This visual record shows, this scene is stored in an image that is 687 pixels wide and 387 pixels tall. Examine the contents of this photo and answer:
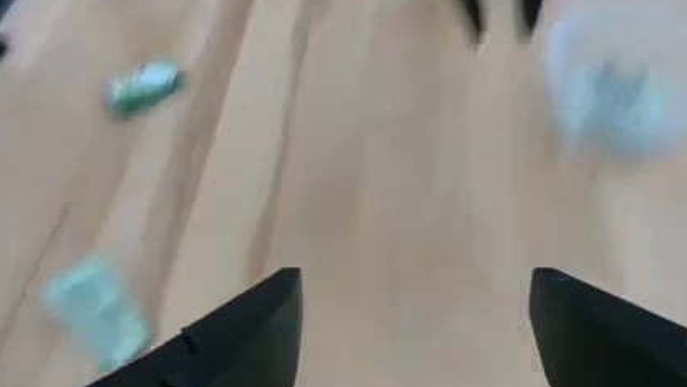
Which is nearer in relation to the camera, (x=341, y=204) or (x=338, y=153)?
(x=341, y=204)

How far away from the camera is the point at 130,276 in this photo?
0.28 m

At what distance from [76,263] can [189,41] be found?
18.1 cm

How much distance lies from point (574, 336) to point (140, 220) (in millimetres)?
260

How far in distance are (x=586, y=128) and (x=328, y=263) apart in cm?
18.0

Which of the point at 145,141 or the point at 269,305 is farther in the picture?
the point at 145,141

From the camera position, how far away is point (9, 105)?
0.35 meters

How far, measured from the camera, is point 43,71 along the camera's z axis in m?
0.37

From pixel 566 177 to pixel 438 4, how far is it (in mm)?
180

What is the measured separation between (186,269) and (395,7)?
0.835 feet

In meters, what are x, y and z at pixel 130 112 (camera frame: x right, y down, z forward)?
(-0.136, -0.052, 0.344)

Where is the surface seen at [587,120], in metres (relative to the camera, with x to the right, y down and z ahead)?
(0.151, -0.045, 0.322)

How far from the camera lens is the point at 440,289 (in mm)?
271

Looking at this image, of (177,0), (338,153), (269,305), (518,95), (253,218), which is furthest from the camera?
(177,0)

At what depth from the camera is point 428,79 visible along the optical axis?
0.36 m

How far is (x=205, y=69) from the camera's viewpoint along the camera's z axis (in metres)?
0.37

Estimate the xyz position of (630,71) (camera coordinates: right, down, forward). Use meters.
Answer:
(0.186, -0.079, 0.337)

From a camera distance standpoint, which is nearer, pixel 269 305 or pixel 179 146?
pixel 269 305

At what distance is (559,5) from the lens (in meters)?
0.41

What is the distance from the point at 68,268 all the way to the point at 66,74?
15.3 cm

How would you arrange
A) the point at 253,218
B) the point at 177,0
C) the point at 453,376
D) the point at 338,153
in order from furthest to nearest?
the point at 177,0 > the point at 338,153 > the point at 253,218 > the point at 453,376

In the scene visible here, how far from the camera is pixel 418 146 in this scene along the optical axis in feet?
1.07

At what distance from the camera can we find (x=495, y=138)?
32.9cm
